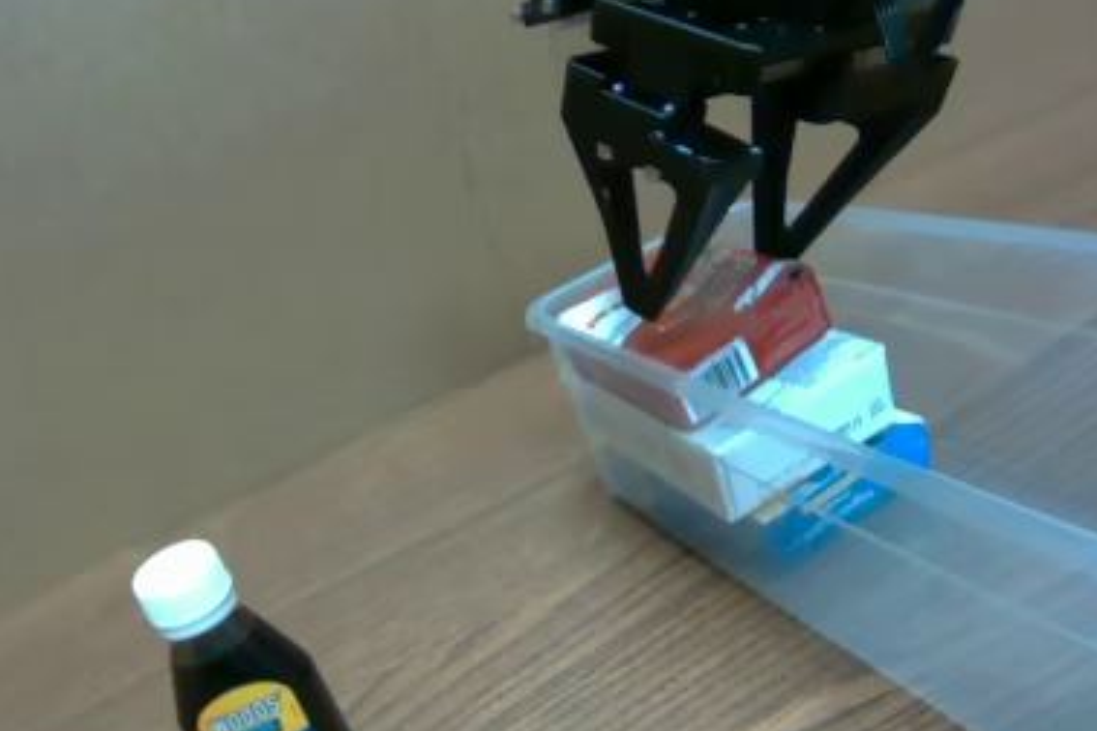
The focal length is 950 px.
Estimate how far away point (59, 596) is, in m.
0.59
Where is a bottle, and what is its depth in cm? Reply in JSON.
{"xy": [265, 726], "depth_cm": 32.6}
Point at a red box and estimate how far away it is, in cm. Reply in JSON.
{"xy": [741, 320], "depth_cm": 33.9}
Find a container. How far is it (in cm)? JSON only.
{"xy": [1083, 584], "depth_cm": 20.7}
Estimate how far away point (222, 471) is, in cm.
61.3
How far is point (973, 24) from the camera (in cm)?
64.1
